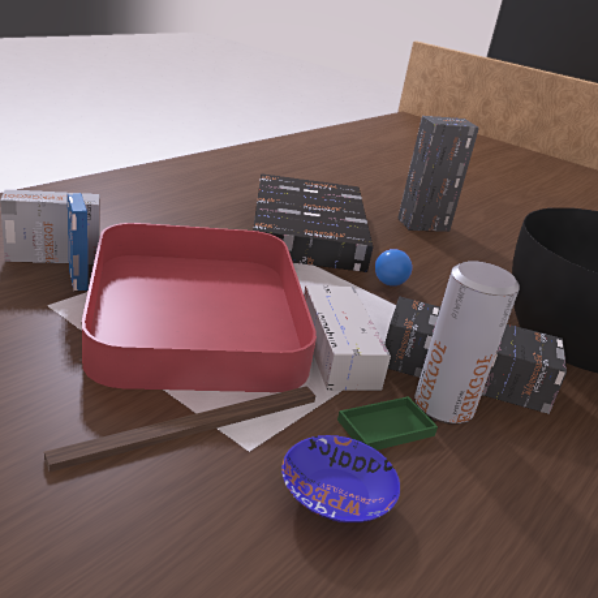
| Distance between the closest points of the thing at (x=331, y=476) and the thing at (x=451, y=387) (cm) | 9.3 cm |
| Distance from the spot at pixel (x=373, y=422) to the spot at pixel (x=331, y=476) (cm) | 8.3 cm |
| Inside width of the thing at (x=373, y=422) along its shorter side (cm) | 3.9 cm |
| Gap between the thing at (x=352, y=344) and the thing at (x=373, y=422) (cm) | 2.4 cm |
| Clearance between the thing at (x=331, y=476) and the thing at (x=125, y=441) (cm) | 5.9 cm |
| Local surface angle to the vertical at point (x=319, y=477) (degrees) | 89 degrees |
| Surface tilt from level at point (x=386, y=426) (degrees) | 0 degrees |
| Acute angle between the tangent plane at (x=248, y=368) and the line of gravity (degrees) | 0 degrees |
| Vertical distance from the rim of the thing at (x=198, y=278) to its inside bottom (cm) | 3.9 cm |
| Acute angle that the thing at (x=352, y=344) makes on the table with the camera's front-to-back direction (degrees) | 16 degrees |
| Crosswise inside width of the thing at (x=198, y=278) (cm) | 19.8 cm |
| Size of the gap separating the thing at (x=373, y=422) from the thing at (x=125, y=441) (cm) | 2.8 cm |
